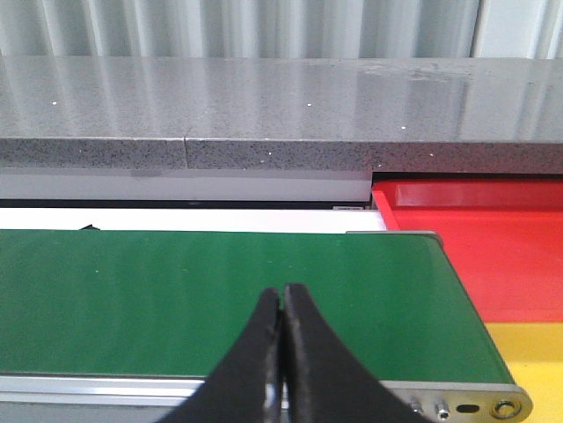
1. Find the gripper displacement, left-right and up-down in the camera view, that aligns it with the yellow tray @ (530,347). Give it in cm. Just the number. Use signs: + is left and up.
-18.3, -14.5
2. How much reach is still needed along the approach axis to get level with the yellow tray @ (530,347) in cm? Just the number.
17.0
